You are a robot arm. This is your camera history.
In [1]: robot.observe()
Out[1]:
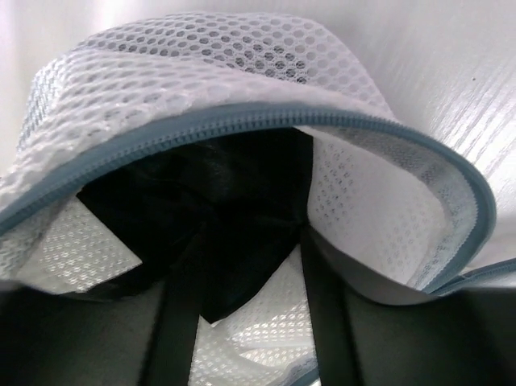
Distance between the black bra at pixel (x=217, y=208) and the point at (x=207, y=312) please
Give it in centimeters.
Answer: 5.4 cm
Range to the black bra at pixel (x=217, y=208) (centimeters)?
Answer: I'd say 15.3 cm.
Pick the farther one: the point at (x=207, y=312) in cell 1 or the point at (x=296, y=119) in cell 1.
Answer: The more distant is the point at (x=207, y=312) in cell 1.
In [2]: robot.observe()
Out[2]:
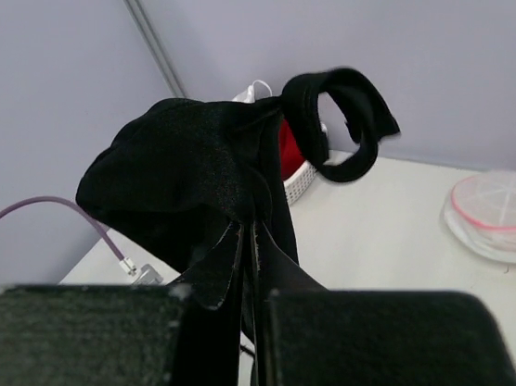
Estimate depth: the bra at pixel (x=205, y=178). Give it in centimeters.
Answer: 14.6 cm from the camera.
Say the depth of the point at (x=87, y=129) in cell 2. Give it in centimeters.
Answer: It's roughly 82.7 cm from the lens.
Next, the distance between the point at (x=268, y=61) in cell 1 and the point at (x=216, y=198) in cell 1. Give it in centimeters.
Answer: I get 7.2 cm.
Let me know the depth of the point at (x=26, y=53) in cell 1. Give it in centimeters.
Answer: Depth: 19.7 cm.
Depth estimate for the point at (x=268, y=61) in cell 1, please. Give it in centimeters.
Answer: Roughly 10.0 cm from the viewpoint.
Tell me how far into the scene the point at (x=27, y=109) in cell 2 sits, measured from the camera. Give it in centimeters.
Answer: I'd estimate 71.6 cm.
